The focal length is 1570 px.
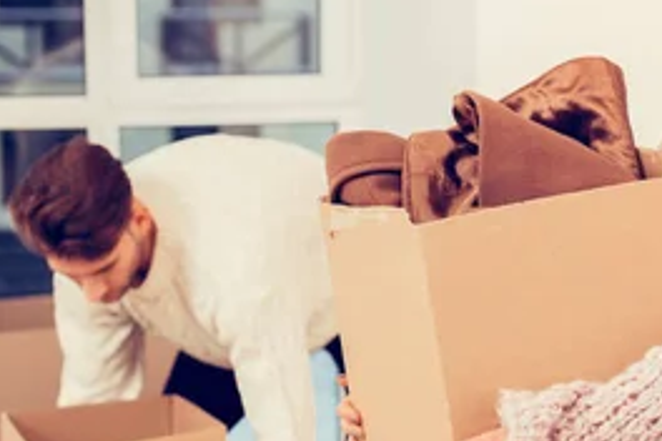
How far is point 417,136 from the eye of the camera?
127cm

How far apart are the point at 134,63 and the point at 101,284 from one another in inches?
66.3

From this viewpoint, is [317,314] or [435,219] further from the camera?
[317,314]

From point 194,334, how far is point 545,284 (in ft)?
4.35

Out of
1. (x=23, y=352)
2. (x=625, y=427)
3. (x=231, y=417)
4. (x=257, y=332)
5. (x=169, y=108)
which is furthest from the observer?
(x=169, y=108)

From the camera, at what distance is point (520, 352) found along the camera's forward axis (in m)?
1.19

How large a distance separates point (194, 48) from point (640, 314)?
286 cm

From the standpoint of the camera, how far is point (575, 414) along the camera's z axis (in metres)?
1.14

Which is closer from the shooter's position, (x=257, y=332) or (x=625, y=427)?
(x=625, y=427)

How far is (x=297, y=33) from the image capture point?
13.1ft

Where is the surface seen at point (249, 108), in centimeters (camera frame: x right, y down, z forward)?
(-20, -28, 395)

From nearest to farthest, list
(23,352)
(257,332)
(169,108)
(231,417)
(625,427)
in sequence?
(625,427)
(257,332)
(231,417)
(23,352)
(169,108)

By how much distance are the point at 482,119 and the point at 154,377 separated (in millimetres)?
2417

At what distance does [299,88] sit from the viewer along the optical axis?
3950mm

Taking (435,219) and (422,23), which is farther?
(422,23)

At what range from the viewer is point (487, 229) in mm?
1176

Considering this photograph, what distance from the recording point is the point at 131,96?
390 cm

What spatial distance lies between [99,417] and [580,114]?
1299 millimetres

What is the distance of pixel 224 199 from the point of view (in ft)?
7.92

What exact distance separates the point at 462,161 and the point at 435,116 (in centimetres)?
193

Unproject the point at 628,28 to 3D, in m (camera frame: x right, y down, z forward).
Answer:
(0.55, -0.36, 2.90)

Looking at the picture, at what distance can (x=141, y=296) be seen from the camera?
2.37m

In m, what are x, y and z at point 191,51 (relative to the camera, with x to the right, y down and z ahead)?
(-0.35, -0.42, 3.97)
